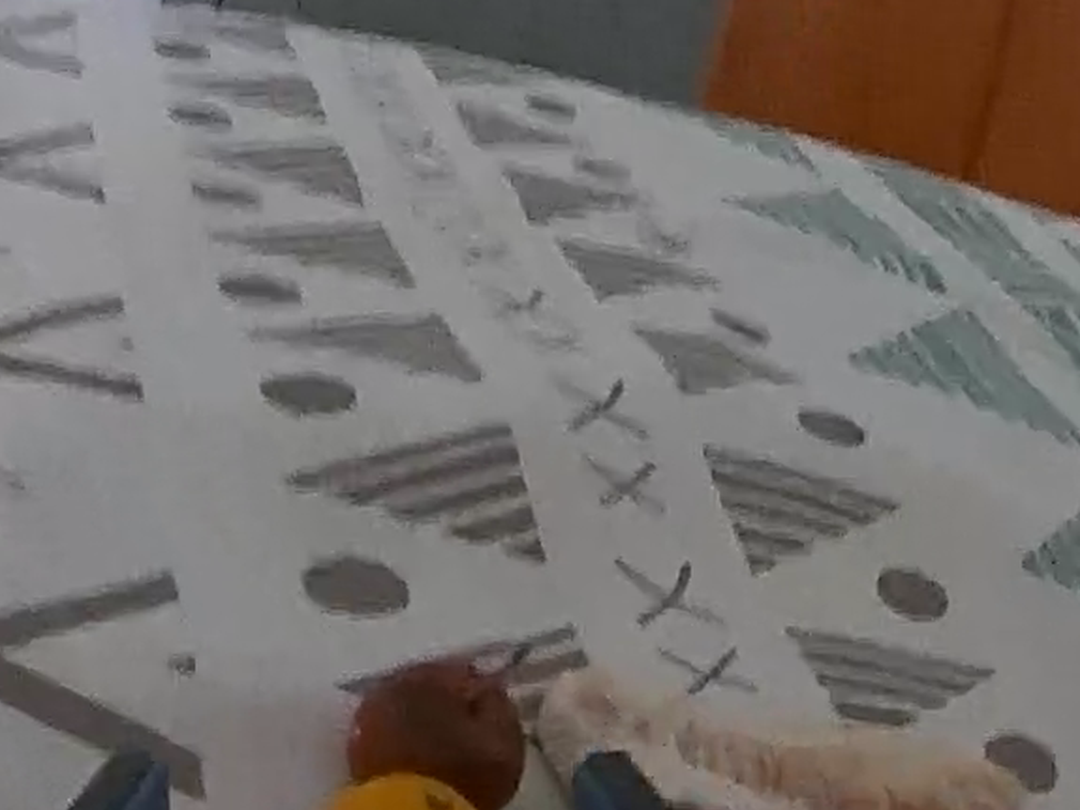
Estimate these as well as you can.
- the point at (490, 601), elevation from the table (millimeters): 0
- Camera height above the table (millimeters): 151
